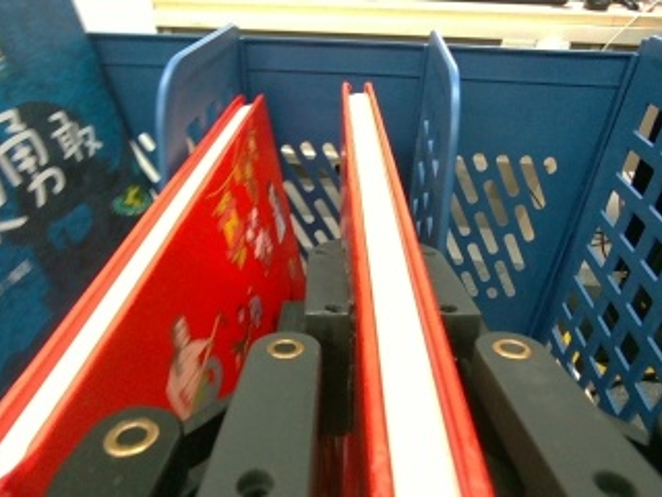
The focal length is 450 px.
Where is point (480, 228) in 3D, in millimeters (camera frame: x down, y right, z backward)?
(-10, 79, -235)

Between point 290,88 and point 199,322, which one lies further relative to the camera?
point 290,88

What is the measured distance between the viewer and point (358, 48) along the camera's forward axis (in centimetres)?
18.8

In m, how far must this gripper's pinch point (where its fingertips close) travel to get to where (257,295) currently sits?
0.064

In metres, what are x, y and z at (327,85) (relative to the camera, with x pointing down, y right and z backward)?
(-0.072, -0.001, -0.198)

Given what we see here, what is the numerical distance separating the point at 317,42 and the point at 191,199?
0.393 ft

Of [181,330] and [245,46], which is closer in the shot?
[181,330]

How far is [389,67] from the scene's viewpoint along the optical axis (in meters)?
0.191

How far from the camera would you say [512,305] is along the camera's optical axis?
25.7 cm

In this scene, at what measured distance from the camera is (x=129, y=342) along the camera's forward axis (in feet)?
0.234

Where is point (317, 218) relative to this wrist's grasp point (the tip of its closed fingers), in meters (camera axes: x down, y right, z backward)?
(-0.022, -0.016, -0.126)

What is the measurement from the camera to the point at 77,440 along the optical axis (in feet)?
0.192

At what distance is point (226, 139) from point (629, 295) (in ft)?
0.535

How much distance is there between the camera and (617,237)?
0.603 feet

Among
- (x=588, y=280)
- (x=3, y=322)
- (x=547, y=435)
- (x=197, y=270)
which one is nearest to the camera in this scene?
(x=547, y=435)

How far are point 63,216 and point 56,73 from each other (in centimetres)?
5.7

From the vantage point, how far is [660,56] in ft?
0.530

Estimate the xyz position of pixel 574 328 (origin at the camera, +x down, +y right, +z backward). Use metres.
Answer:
(0.039, 0.118, -0.216)

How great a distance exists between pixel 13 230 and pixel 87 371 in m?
0.126

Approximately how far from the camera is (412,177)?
0.212m

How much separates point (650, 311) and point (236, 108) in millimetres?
176

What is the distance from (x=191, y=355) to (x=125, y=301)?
26mm

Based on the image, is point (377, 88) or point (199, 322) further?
point (377, 88)

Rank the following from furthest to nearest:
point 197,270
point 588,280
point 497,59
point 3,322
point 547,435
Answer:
point 588,280, point 497,59, point 3,322, point 197,270, point 547,435

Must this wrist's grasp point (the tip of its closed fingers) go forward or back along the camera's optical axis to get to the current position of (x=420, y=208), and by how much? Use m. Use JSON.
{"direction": "forward", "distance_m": 0.065}

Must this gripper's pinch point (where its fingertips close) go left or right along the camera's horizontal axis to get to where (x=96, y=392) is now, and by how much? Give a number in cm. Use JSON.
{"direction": "left", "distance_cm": 4.2}

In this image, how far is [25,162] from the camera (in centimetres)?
16.3
